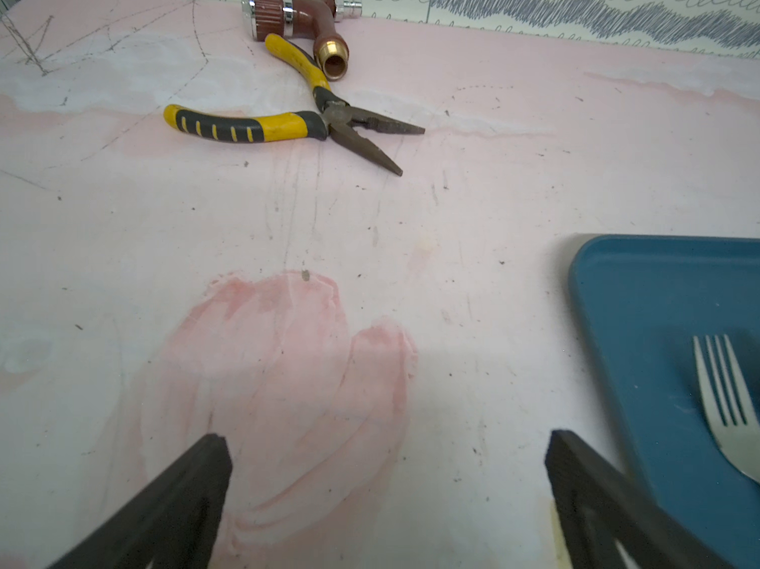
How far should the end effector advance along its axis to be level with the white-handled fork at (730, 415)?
roughly 1.6 in

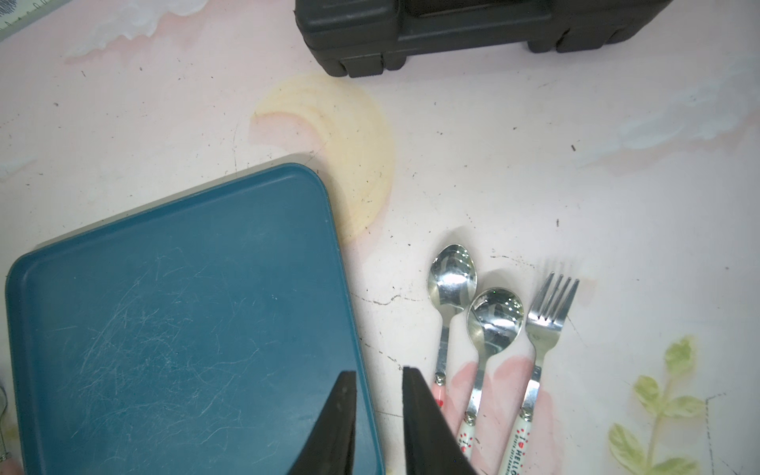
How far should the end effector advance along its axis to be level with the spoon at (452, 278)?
roughly 3.7 in

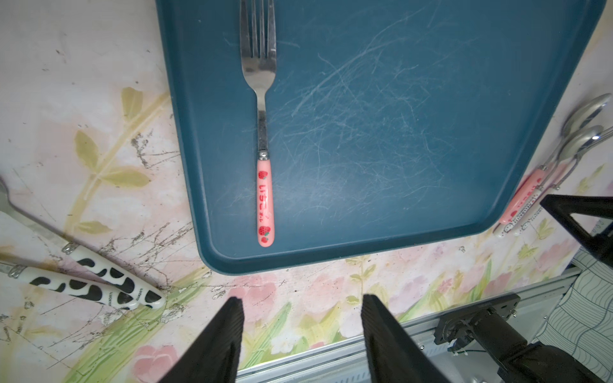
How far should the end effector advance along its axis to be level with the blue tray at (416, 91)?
roughly 5.6 in

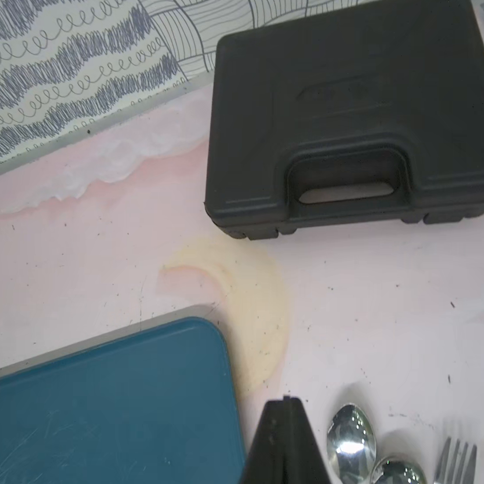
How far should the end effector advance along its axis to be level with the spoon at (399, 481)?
roughly 1.9 in

